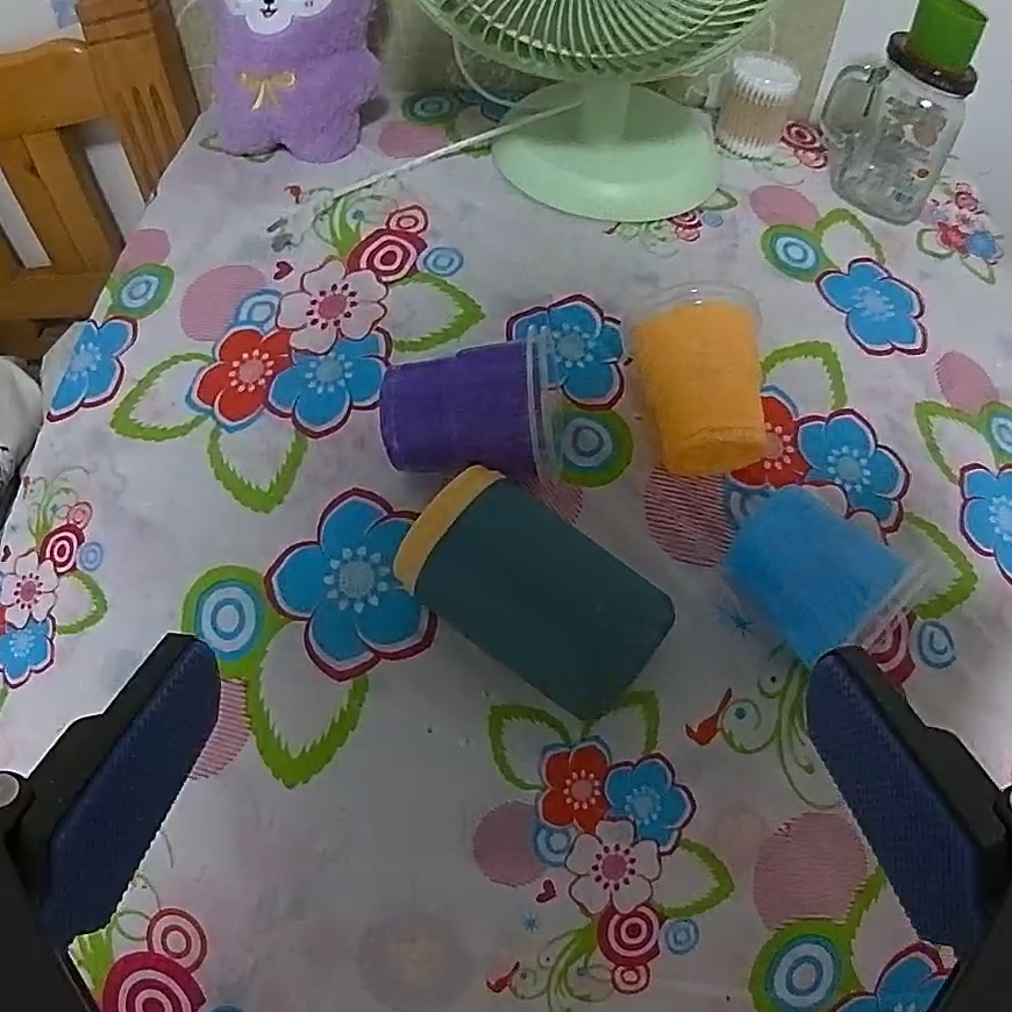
Question: Trimming the image upward from its lower edge, which of the cotton swab jar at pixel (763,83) or the purple cup at pixel (465,408) is the first to be trimmed off?
Answer: the purple cup

Question: To put a marker next to the cotton swab jar on the side farthest from the purple cup at pixel (465,408), should it go on the left or right of the cotton swab jar in the photo?
Answer: right

Question: If an editor dragged the two together until they overlapped, respecting occlusion by depth, which of the cotton swab jar or the purple cup at pixel (465,408) would stay fully visible?
Answer: the purple cup

Question: Suppose we store range-from-camera for the cotton swab jar and the purple cup at pixel (465,408). Which gets the maximum of the two ranges, the cotton swab jar or the purple cup at pixel (465,408)?
Answer: the cotton swab jar

Question: If this photo were rotated 180 degrees, would the cotton swab jar end up right of centre?
Answer: no

Question: If the box drawn around the purple cup at pixel (465,408) is expanded until it covers the orange cup at pixel (691,335) too, which vertical edge of the box stays where it was, the right or left one?
Answer: left

